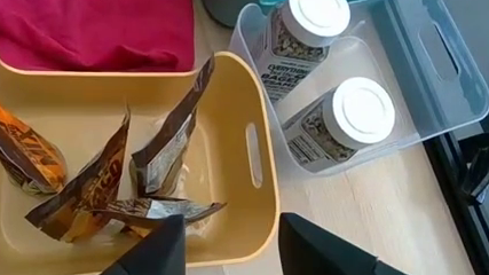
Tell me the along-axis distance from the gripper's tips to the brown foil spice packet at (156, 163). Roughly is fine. roughly 0.09 m
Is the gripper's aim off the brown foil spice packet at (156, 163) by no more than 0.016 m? no
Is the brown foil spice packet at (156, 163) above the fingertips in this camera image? yes
